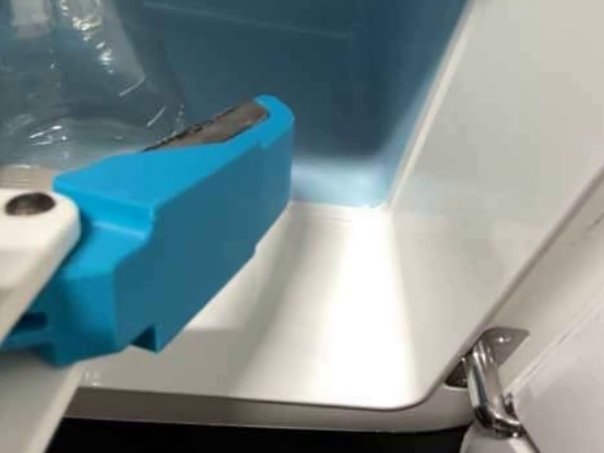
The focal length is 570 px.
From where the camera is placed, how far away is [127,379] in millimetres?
173

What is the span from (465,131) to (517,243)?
46 mm

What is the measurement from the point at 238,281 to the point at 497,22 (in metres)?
0.116

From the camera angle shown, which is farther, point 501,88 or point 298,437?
point 298,437

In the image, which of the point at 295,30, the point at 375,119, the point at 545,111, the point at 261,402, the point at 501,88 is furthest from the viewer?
the point at 295,30

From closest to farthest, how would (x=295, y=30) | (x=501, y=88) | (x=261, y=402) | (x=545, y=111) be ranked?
(x=545, y=111), (x=501, y=88), (x=261, y=402), (x=295, y=30)

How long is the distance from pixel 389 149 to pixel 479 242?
93 millimetres

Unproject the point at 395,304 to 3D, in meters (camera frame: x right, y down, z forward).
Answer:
(0.033, 0.027, 0.200)

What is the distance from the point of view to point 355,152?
249 mm

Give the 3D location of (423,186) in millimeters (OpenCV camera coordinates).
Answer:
(41, -14, 191)

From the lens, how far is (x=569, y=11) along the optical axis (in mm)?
115

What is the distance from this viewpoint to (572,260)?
12.2cm

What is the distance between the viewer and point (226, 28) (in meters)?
0.294

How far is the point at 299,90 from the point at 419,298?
132 millimetres

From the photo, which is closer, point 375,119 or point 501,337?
point 501,337

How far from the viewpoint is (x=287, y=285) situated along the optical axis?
202 millimetres

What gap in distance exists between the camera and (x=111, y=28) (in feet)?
0.454

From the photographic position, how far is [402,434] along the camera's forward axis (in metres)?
0.203

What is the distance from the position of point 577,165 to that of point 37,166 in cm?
18.6

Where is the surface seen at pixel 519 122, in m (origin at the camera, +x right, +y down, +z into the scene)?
(0.050, -0.024, 0.131)

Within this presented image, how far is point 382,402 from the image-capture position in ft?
0.594

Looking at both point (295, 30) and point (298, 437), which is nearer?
point (298, 437)

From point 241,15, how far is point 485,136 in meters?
0.190
